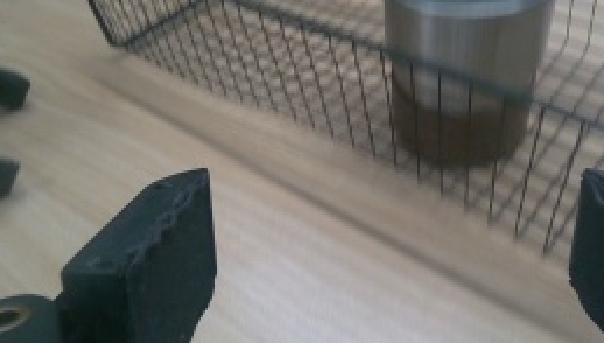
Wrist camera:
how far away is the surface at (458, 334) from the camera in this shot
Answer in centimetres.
About 18.5 centimetres
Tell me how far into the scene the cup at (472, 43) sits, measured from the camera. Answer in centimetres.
About 18.8 centimetres
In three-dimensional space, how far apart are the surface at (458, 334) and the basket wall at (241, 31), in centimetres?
About 27.1 centimetres
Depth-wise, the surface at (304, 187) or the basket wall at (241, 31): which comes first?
The surface at (304, 187)
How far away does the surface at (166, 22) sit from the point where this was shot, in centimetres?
About 40.5 centimetres
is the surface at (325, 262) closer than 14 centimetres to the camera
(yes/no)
No
